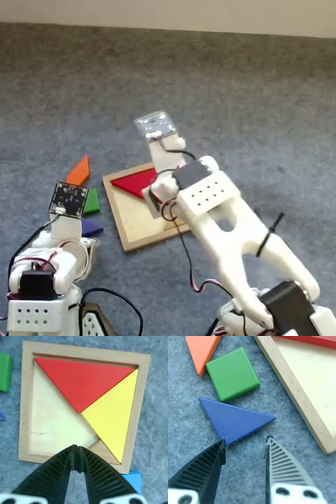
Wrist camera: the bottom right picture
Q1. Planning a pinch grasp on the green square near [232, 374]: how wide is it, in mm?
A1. about 34 millimetres

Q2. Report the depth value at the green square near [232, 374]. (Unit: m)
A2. about 0.127 metres

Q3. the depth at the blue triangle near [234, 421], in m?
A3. about 0.124 metres

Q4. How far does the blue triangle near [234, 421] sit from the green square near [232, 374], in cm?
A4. about 3.8 centimetres

